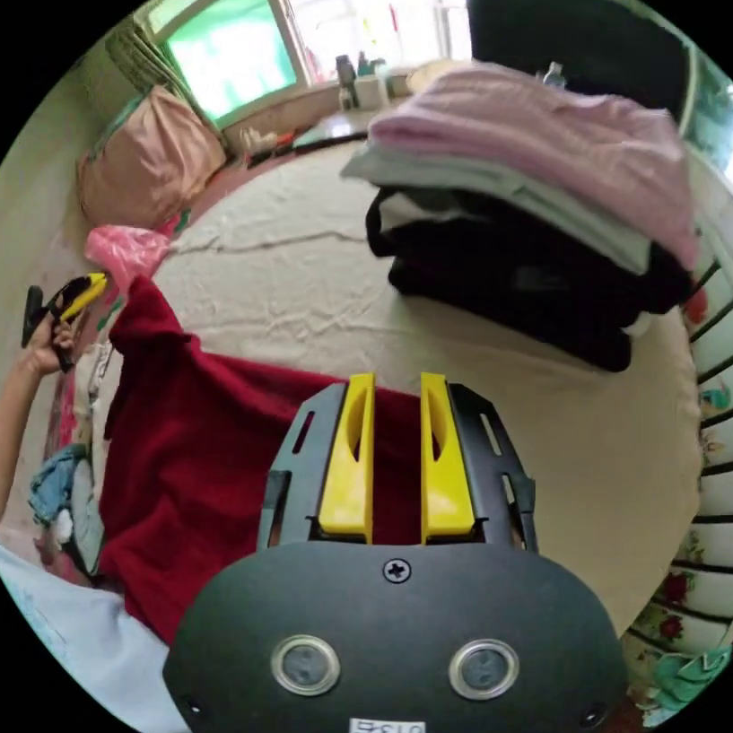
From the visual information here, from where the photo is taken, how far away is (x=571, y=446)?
0.22 meters

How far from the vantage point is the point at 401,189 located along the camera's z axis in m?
0.21

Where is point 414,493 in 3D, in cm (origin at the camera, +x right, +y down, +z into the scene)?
(4.8, 13.2, 23.8)

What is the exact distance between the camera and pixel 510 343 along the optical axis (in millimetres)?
287

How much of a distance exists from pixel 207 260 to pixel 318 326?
436 millimetres

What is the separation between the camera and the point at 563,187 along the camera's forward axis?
0.13 metres

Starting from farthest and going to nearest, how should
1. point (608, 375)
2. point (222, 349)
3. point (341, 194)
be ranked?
point (341, 194) → point (222, 349) → point (608, 375)

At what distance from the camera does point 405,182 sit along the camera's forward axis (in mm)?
202

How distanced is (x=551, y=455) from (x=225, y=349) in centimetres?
49.9

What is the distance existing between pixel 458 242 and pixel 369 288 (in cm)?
16.0

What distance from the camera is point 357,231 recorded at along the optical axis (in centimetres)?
43.5

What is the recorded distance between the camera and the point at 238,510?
0.26 meters

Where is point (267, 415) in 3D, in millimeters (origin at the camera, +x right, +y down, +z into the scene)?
(-128, 62, 309)

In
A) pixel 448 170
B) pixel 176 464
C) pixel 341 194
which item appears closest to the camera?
pixel 448 170

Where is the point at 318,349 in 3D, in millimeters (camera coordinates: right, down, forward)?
(-67, -24, 350)

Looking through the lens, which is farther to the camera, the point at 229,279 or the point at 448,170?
the point at 229,279

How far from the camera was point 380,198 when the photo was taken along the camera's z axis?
0.744ft

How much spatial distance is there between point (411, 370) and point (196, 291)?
523 millimetres

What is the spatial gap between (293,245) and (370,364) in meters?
0.32

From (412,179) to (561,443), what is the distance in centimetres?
32.1

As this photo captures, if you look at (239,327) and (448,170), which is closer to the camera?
(448,170)

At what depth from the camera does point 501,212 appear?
0.18m

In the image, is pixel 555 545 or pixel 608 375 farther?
pixel 608 375
